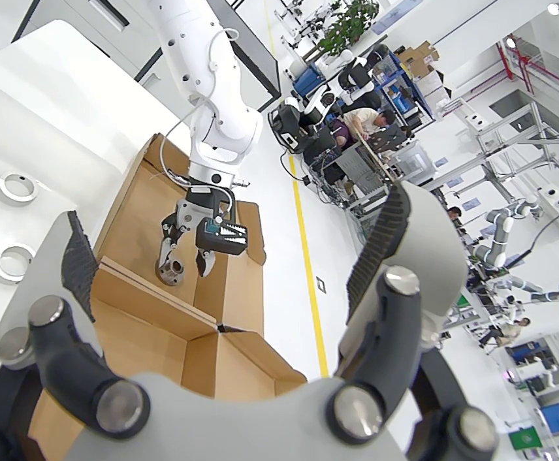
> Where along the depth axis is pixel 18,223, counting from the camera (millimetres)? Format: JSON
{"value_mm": 369}
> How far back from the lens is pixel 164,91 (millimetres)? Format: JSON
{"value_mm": 1013}
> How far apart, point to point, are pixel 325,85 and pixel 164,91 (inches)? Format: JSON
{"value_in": 137.4}
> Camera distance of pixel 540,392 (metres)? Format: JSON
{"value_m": 5.984}
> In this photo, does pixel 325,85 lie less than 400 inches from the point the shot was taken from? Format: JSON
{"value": true}
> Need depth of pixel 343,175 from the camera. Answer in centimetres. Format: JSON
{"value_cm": 453.8}
